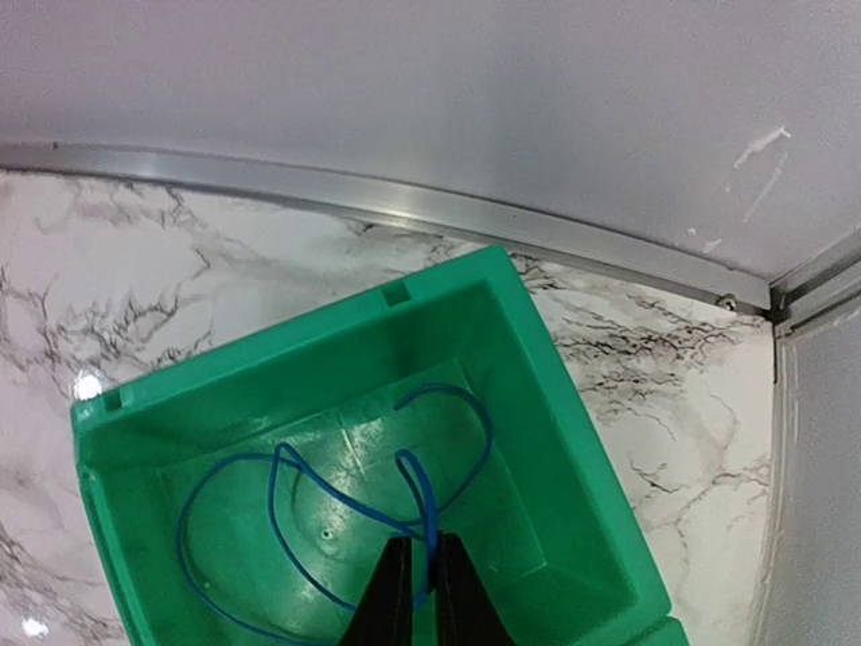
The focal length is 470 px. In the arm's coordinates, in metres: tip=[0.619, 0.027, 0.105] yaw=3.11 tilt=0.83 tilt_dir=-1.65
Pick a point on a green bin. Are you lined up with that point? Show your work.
Green bin: pixel (462, 323)
Where the gripper would land if lowered vertically: (411, 527)
Error right in the image ≈ 0.016 m
Error up in the image ≈ 0.071 m
Image right, in the arm's axes = (cos(yaw), sin(yaw)) = (cos(3.11), sin(3.11)) = (-1.000, 0.032)
Image up, in the arm's axes = (-sin(yaw), cos(yaw)) = (-0.032, -1.000)
Move = error right × image right + error up × image up = 0.016 × (-1.000, 0.032) + 0.071 × (-0.032, -1.000) = (-0.018, -0.070) m
Target = tip + move = (0.619, 0.027) + (-0.018, -0.070) = (0.601, -0.043) m
Length of the move = √((-0.018)² + (-0.070)²) = 0.072 m
Lined up (within 0.02 m)? 0.072 ≥ 0.02, so no
